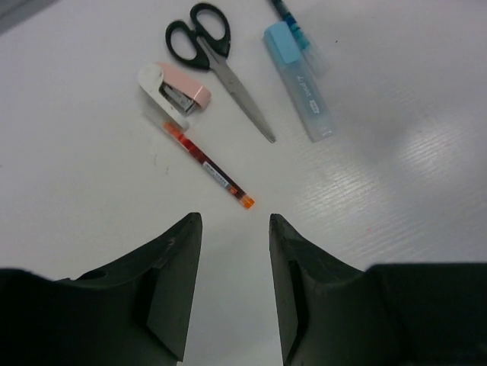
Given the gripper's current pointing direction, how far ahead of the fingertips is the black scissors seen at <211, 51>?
About 7.9 in.
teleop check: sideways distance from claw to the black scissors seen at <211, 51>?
It comes to 1.0 in to the left.
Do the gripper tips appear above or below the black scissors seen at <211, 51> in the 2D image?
The gripper tips appear below the black scissors seen at <211, 51> in the 2D image.
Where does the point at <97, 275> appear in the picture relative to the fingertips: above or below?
In the picture, the point at <97, 275> is below the fingertips.
